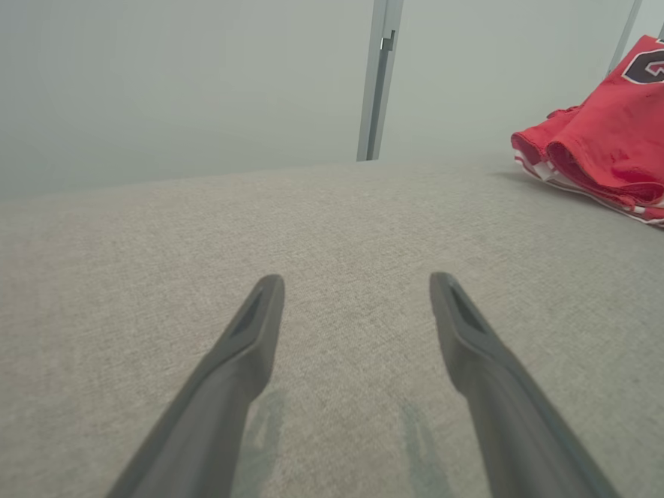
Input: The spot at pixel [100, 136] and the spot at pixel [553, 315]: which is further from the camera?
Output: the spot at pixel [100, 136]
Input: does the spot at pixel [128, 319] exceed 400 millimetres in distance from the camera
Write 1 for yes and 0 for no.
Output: 0
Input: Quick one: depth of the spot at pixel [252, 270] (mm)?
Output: approximately 184 millimetres
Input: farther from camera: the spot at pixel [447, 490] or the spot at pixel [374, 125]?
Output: the spot at pixel [374, 125]
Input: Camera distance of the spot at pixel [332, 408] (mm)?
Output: approximately 122 millimetres
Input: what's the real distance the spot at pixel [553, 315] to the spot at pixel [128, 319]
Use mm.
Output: approximately 192 millimetres
